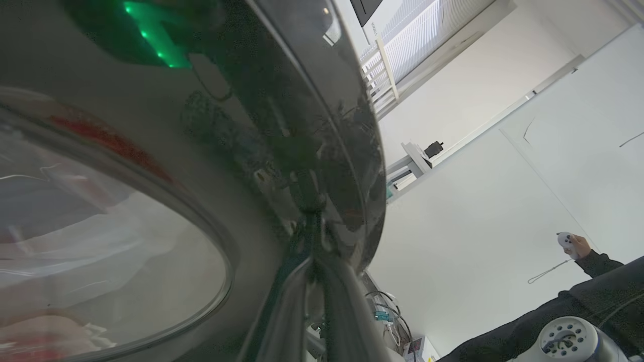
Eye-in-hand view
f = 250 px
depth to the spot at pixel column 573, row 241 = 0.82 m.
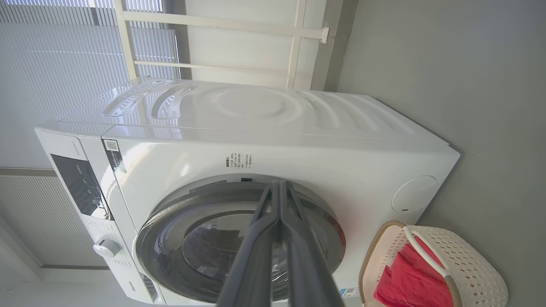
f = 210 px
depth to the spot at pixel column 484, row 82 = 0.37 m.
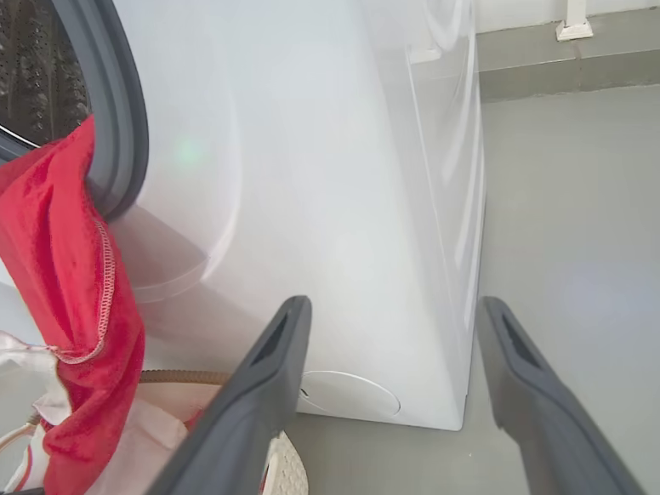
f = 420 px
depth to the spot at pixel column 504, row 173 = 0.69 m.
